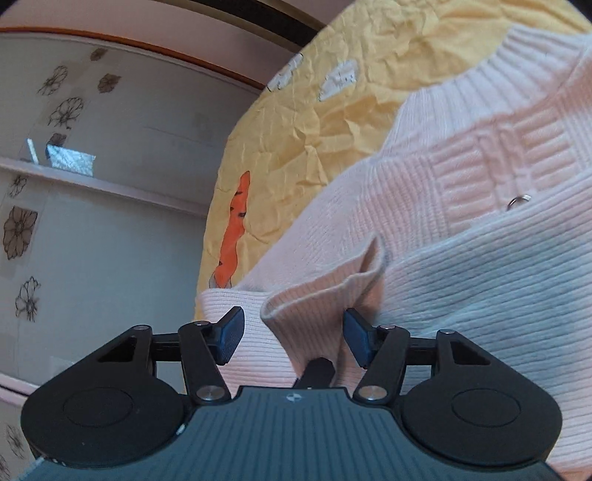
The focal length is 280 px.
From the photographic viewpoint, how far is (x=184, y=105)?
986 millimetres

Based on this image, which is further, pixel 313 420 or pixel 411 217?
pixel 411 217

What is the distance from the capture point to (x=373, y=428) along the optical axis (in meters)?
0.045

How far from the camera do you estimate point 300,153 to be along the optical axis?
309 mm

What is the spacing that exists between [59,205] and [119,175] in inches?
9.41

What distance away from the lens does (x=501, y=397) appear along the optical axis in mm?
45

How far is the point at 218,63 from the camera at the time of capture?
109.9cm

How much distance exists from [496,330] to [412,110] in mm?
145

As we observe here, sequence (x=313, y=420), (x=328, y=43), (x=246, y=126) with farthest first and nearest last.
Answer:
1. (x=246, y=126)
2. (x=328, y=43)
3. (x=313, y=420)

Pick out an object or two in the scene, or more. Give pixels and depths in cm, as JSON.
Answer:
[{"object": "yellow bedspread", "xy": [333, 93], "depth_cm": 27.4}]

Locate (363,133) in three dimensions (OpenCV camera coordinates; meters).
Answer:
(0.062, -0.101, 0.222)

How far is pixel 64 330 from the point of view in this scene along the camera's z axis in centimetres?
58.7

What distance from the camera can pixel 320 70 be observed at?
318 mm

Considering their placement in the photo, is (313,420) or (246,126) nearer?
(313,420)

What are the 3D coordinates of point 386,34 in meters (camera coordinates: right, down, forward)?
(0.098, -0.223, 0.212)

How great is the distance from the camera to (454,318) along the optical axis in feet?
0.366

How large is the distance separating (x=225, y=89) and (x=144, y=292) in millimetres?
974

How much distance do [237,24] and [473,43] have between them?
2.261ft
